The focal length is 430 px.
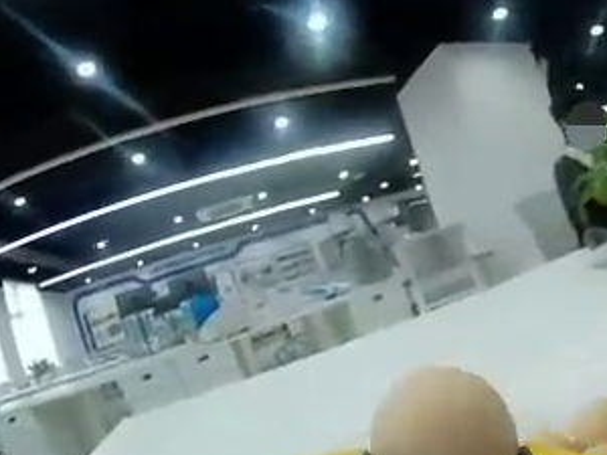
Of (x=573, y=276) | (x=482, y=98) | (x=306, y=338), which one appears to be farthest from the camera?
(x=482, y=98)

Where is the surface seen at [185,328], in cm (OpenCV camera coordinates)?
(-159.3, 125.2, 535.2)

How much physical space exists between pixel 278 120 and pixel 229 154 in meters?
0.769

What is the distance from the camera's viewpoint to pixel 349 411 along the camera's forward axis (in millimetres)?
512

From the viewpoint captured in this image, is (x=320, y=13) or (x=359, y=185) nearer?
(x=320, y=13)

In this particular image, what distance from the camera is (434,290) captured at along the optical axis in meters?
2.869

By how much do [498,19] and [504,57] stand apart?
37.8 cm

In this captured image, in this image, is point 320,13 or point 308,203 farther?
point 308,203

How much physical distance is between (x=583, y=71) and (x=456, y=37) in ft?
5.209

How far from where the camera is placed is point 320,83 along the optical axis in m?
4.136

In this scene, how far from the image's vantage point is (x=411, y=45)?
3.700 metres

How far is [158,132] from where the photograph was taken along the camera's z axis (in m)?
4.209

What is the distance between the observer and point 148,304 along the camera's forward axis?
5.396 meters

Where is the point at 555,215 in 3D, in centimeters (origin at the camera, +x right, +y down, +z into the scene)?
(101.4, -5.9, 152.8)

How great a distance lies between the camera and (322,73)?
3977mm

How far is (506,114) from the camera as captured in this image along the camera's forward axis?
3.296m

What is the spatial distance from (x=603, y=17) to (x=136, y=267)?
6.235m

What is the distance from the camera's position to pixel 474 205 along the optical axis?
3.453 metres

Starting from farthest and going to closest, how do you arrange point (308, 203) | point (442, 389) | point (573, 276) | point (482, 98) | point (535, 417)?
point (308, 203)
point (482, 98)
point (573, 276)
point (535, 417)
point (442, 389)

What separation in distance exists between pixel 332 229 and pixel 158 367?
128.21 inches

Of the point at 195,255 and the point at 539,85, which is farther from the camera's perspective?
the point at 195,255

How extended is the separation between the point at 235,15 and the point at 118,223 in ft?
11.650

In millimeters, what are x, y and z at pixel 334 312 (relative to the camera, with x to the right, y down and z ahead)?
(206, 581, 2918)
